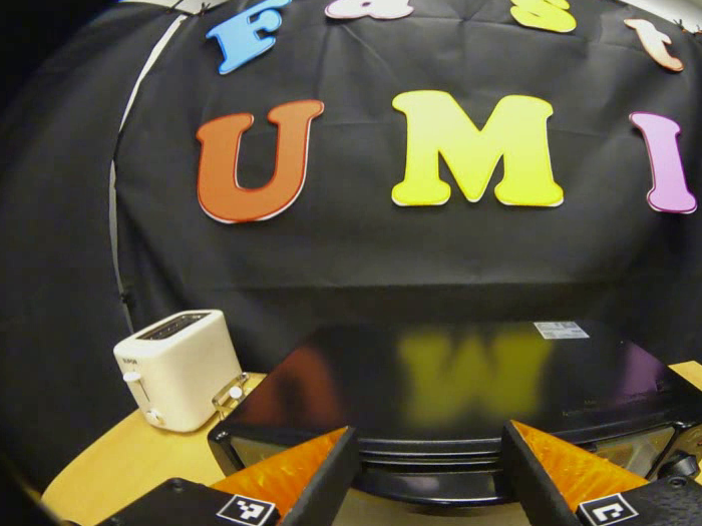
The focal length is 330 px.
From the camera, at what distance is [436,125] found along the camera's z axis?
522 millimetres

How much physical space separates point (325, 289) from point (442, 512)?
48.3 cm

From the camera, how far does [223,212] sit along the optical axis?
1.993 feet

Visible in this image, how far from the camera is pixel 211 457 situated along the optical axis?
31.3 centimetres

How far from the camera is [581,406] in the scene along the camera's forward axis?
11.8 centimetres

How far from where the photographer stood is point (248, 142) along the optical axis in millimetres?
599

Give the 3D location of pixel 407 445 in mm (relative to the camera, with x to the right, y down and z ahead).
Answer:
(21, 93, 122)

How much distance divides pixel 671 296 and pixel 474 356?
613 millimetres

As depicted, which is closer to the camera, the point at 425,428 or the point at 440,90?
the point at 425,428

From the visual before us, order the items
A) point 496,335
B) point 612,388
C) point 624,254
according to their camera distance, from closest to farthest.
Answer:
1. point 612,388
2. point 496,335
3. point 624,254

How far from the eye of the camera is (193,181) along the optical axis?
621 millimetres

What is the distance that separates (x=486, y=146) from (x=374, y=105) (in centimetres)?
23.0

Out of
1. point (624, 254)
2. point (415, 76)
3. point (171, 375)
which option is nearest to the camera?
point (171, 375)

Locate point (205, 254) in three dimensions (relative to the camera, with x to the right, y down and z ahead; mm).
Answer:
(-307, -27, 620)

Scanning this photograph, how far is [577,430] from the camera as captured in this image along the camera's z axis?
101 mm

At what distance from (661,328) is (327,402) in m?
0.714

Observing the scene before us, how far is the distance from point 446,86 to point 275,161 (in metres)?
0.365

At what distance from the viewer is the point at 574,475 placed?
0.201 feet

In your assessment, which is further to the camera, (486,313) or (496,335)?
(486,313)

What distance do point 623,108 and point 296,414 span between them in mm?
812

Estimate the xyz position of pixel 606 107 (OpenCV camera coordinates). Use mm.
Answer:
(491, -407, 438)

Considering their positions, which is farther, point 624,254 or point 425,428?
point 624,254

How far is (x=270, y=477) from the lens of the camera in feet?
0.285
